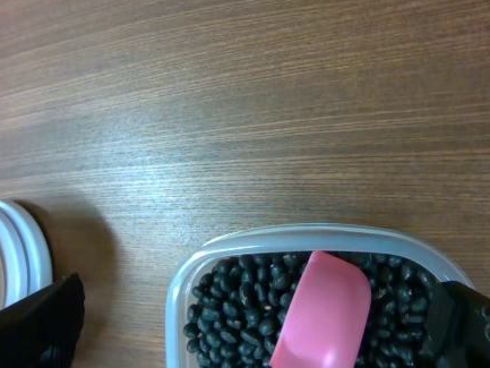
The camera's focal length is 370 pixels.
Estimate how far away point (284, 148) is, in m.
0.268
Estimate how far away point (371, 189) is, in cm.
24.2
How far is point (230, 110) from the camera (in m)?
0.287
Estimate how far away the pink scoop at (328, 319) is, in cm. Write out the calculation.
True size ~ 3.6 cm
Edge pixels: (289, 306), (362, 332)
Size in the image = sqrt((362 - 289)**2 + (332 - 306)**2) = 77 px
Distance = focal length * true size / size in the image = 370 * 3.6 / 77 = 17.3 cm
